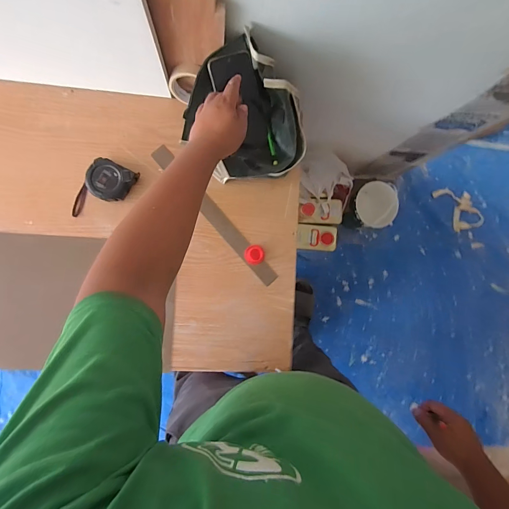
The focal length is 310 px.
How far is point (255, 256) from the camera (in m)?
0.695
